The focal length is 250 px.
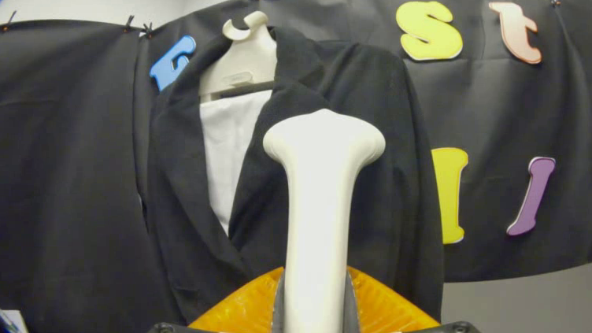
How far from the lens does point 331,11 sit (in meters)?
0.67

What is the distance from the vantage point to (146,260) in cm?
85.6

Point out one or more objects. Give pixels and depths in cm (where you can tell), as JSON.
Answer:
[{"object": "garment steamer", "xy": [319, 227], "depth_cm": 12.2}, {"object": "white shirt", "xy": [228, 149], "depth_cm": 30.0}, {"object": "off-white hanger", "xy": [244, 58]}, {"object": "black jacket", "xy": [391, 112], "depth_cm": 25.9}]

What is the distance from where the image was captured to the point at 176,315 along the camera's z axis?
1.325ft

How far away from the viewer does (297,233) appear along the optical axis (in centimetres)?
12.4

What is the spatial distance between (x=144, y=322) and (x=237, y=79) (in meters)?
1.15

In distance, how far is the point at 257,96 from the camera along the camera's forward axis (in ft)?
0.96

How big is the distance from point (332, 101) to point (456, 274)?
71.7 centimetres

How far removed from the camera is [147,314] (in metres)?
0.75

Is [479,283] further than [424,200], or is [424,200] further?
[479,283]

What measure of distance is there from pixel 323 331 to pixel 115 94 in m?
1.11

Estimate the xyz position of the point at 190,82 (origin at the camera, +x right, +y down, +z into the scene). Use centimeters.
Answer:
(-15.4, -13.7, 32.2)

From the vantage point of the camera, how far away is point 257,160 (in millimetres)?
261

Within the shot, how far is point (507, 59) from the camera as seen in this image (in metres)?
0.47

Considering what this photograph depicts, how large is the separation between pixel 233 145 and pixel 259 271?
0.575 feet

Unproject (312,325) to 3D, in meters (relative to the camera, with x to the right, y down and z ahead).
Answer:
(0.006, 0.081, 0.091)

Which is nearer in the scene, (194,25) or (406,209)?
(406,209)

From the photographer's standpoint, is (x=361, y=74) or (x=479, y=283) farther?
(x=479, y=283)
